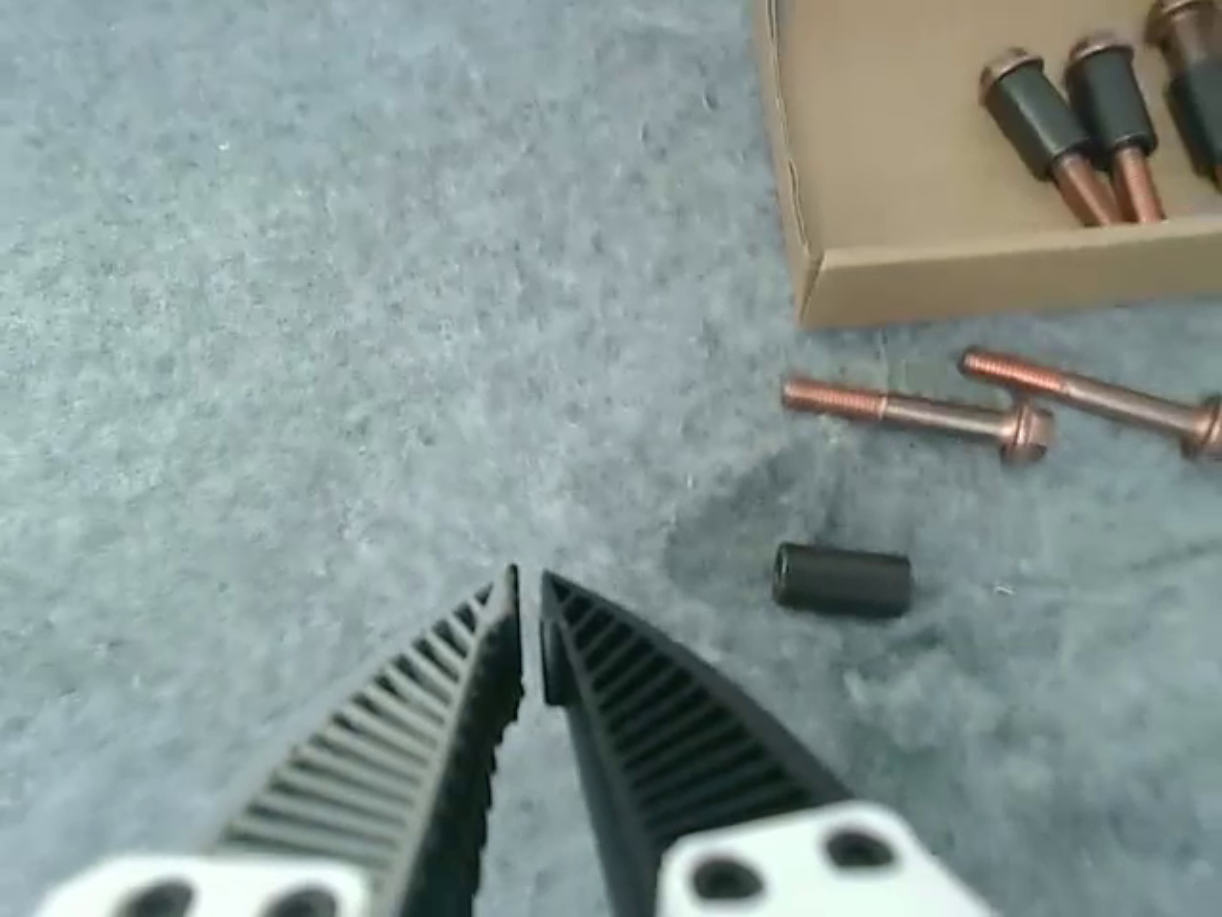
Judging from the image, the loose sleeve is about 3.3 cm long.
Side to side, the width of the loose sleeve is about 1.7 cm.
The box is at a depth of 22.6 cm.
